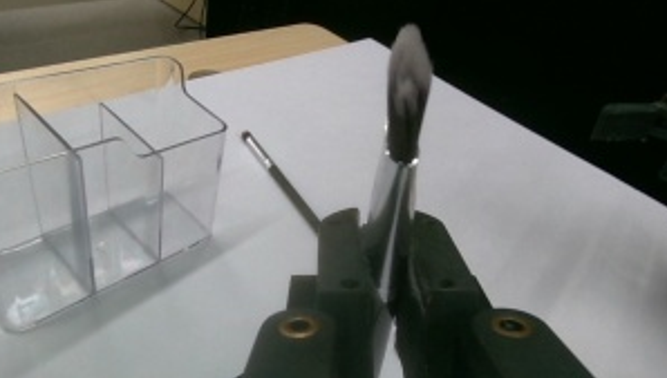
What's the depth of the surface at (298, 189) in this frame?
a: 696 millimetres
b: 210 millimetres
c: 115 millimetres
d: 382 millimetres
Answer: d
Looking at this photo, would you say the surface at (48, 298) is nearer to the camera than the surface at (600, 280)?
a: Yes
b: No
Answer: a
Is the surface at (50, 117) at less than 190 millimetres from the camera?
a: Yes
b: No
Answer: b
